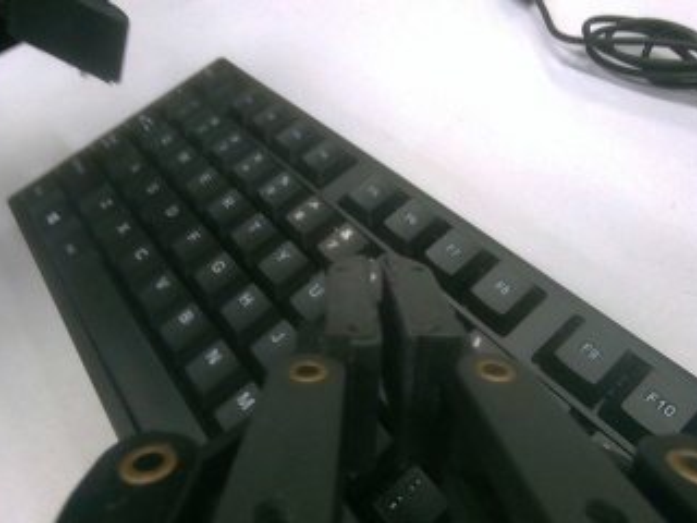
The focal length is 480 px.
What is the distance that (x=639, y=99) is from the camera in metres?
0.206

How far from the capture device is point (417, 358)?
7.3 centimetres

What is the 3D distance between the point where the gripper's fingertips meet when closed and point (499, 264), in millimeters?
52

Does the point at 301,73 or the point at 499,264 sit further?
the point at 301,73

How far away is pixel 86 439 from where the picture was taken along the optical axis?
0.158 m

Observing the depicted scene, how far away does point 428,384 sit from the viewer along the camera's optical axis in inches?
2.94

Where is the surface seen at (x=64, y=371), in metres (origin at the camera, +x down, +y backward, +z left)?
(0.042, -0.175, 0.108)

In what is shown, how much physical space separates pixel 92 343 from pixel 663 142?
0.752 feet

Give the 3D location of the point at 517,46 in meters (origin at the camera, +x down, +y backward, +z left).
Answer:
(-0.109, -0.241, -0.085)

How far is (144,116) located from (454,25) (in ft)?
0.564

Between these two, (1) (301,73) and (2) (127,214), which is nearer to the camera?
(2) (127,214)

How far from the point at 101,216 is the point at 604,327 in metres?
0.186

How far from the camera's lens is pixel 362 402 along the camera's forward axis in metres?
0.074

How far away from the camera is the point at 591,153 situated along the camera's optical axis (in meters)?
0.194

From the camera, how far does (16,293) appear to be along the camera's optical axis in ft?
0.661

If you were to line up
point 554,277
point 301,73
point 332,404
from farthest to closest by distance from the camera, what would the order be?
1. point 301,73
2. point 554,277
3. point 332,404

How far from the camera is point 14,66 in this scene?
0.320 meters

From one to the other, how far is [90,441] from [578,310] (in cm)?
16.1

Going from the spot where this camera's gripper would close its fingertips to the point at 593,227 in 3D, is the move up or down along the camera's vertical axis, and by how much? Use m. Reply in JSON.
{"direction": "up", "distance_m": 0.019}

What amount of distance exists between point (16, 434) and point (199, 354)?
0.262 ft

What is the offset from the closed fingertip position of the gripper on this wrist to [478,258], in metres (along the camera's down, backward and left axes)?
(-0.008, -0.035, -0.035)

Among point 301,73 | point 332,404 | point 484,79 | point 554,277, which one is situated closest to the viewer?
point 332,404

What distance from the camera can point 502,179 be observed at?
19.4 centimetres

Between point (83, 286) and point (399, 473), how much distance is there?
133 millimetres

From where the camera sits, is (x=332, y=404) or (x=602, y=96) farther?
(x=602, y=96)

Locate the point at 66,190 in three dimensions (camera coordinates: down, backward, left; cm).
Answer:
(-3.2, -20.9, 12.8)

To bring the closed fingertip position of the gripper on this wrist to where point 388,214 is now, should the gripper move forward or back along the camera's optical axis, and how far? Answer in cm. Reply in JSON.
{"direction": "forward", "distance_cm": 5.4}
